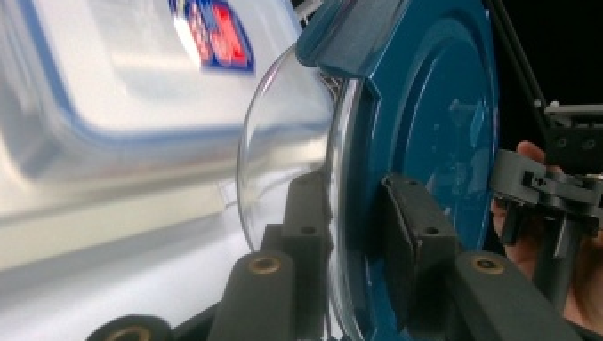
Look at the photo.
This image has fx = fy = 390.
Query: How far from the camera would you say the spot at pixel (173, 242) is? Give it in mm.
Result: about 457 mm
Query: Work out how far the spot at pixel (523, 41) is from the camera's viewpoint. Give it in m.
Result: about 1.079 m
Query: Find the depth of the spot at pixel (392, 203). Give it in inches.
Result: about 3.6 in
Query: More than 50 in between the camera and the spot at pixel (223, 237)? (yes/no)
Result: no
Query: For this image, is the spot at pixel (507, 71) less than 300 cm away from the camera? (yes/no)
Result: yes
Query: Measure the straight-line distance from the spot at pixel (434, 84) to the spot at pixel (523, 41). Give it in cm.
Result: about 113.9 cm
